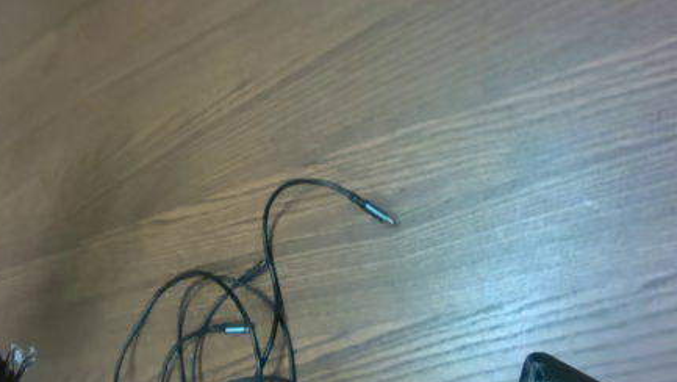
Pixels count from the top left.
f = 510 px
- distance from the spot at x=590, y=373 to the spot at x=508, y=252 (centimetres)? Tell me briefly.
- ~9.6 cm
- Is it more than 28 cm from the camera to the spot at x=102, y=94? Write 1 for yes and 0 for no.
- 1
- distance from camera to the spot at x=32, y=193 (centimetres)? Tell me briefly.
- About 68.1 cm.
- Report the point-to-point distance between the spot at x=404, y=91 and the spot at x=32, y=193. (Unit: centimetres) Tell me briefly.
- Somewhere around 54.9 cm.
